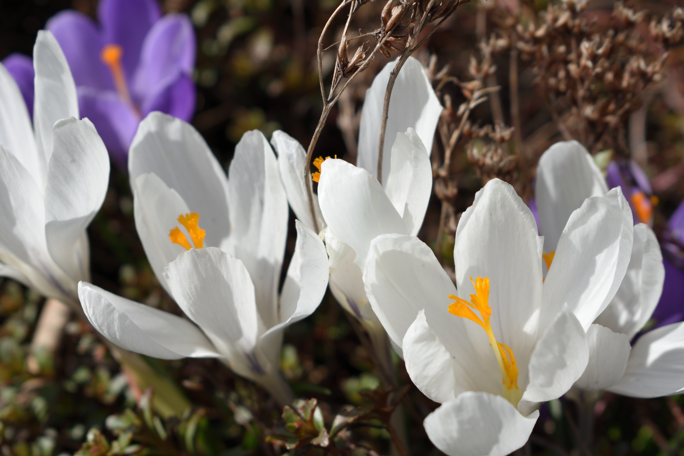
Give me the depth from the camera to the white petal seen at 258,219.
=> ~14.4 centimeters
